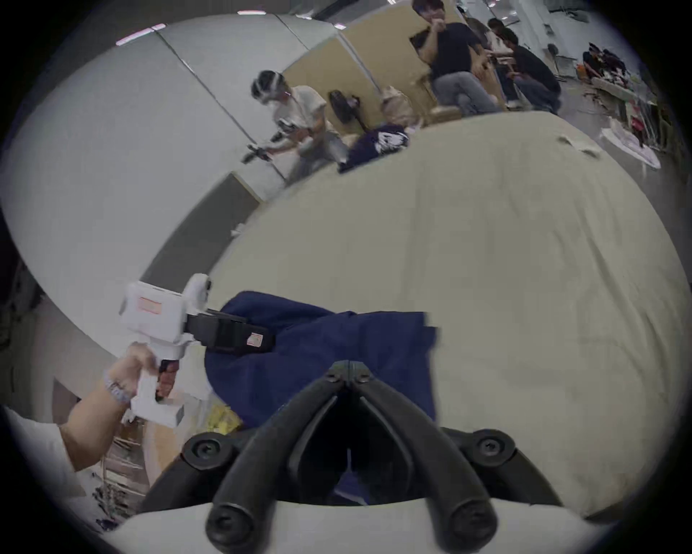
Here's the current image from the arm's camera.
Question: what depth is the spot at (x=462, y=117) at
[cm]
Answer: 85.0 cm

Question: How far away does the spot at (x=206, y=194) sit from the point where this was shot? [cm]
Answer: 123.7 cm

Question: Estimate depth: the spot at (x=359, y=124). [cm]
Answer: 156.5 cm

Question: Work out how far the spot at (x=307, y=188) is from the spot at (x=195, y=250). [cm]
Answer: 87.3 cm

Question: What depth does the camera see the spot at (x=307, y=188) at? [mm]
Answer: 1020 mm

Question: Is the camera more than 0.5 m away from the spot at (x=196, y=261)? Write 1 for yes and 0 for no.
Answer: 1

